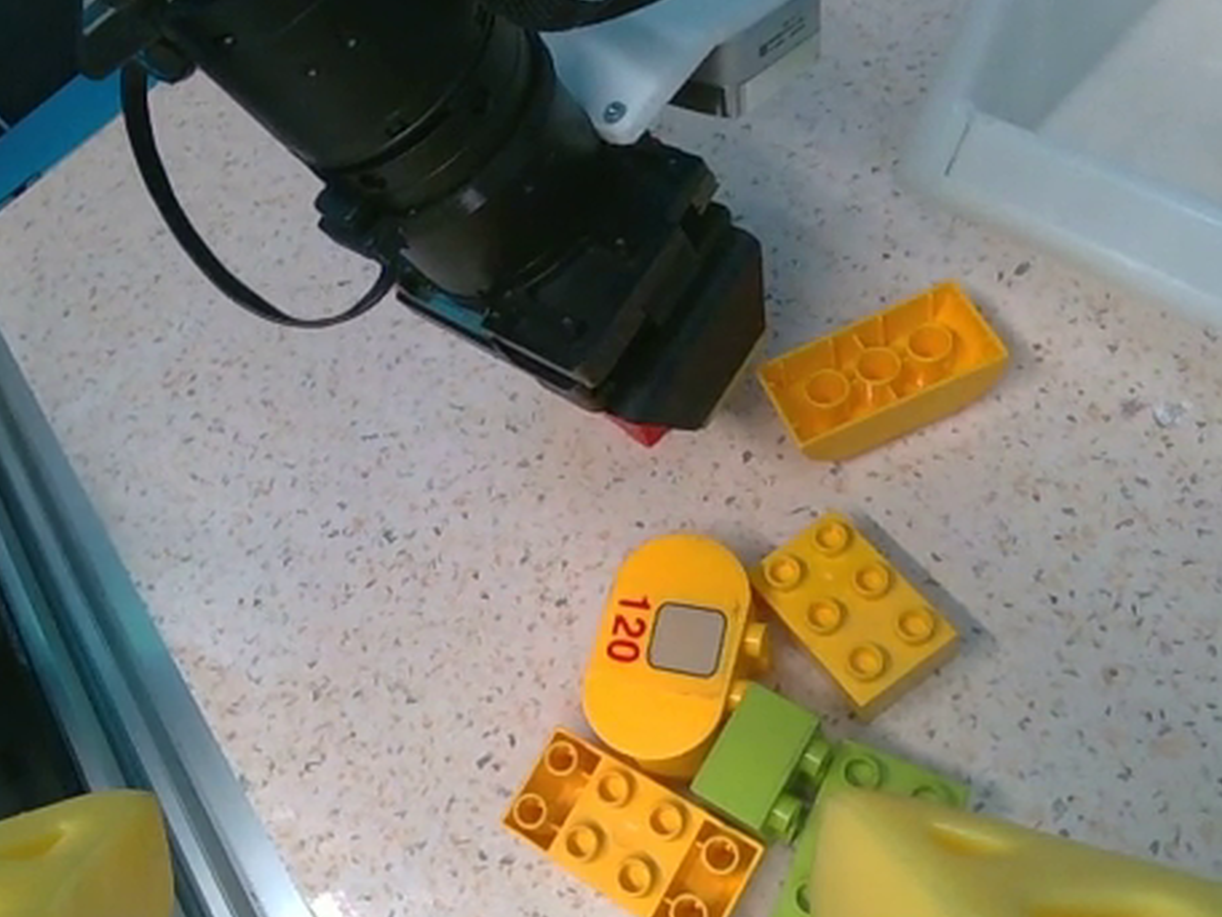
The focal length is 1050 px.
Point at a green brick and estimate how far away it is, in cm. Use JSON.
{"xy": [763, 771], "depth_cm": 25.5}
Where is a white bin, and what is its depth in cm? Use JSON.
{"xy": [1143, 36], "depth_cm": 35.2}
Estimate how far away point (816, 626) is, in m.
0.28
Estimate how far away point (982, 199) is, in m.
0.31
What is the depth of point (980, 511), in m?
0.30
